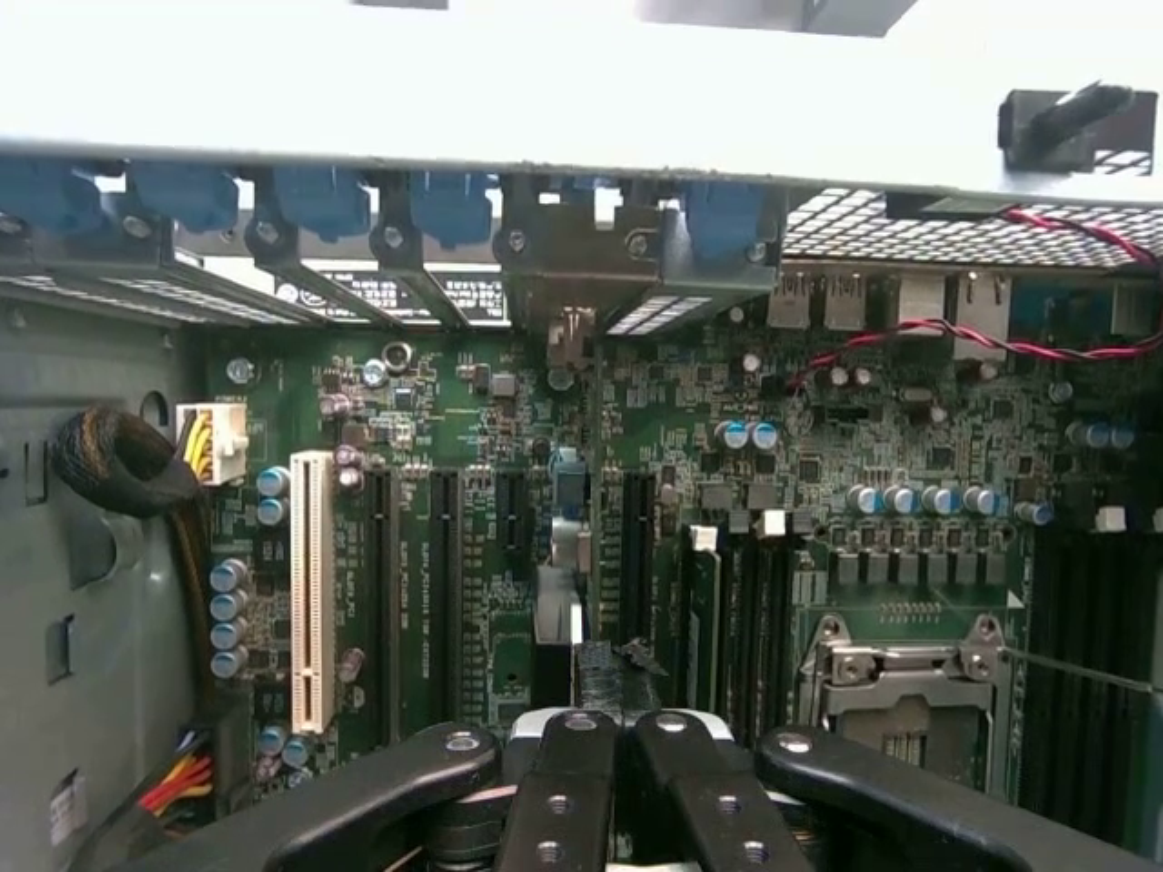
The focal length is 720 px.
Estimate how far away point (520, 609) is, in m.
0.234
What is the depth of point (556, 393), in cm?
23.0
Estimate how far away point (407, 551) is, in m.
0.229
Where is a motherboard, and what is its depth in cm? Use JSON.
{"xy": [793, 536], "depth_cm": 22.2}
